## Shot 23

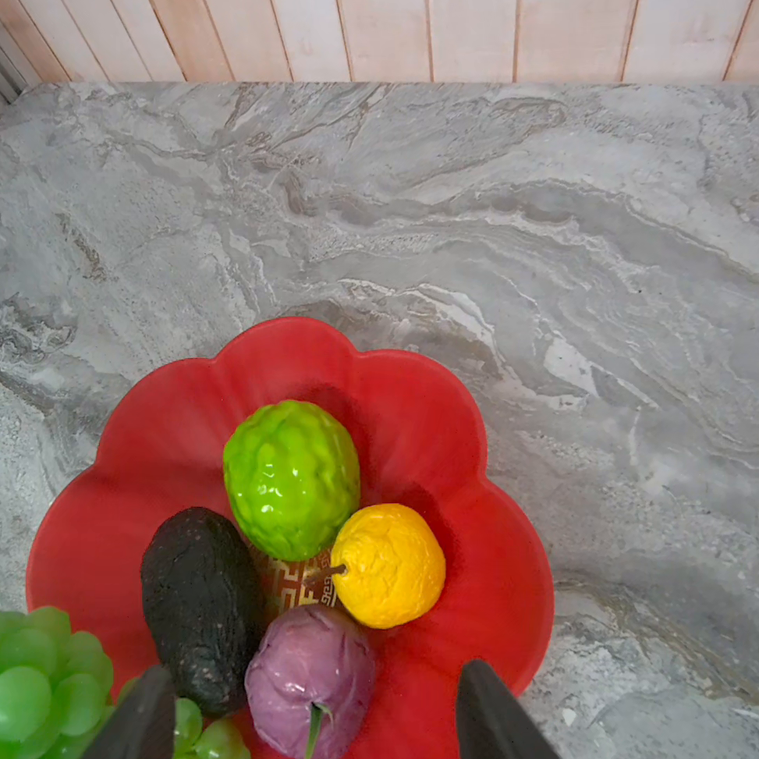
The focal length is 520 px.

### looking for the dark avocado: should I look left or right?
Left

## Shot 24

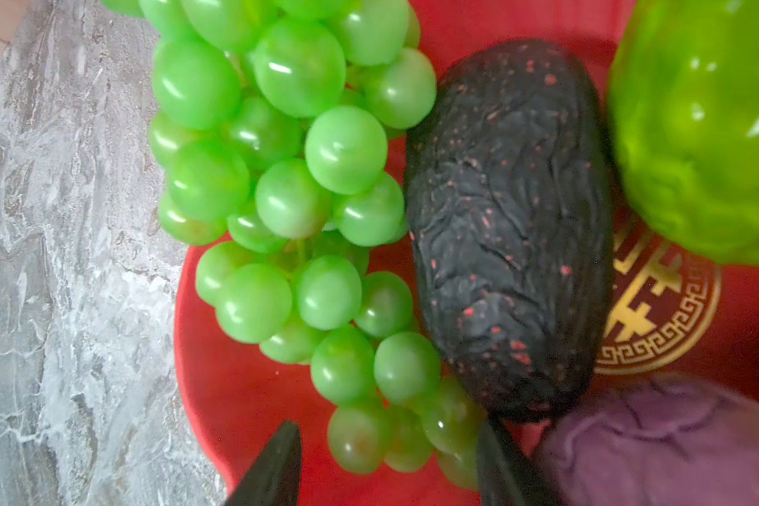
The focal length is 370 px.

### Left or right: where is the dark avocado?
Right

